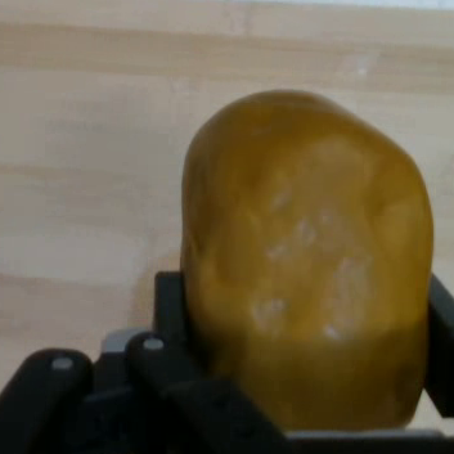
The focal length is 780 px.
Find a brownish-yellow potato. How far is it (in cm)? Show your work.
Position in the image: (309, 223)
Edges: (181, 258), (430, 262)
Apparent size = √((430 - 181)² + (262 - 258)²) = 249 px
True size ≈ 5.0 cm
Distance = focal length × true size / apparent size = 780 × 5.0 / 249 = 15.7 cm
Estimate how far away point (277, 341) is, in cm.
14.5
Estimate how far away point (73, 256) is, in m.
0.309
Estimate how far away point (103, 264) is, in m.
0.306
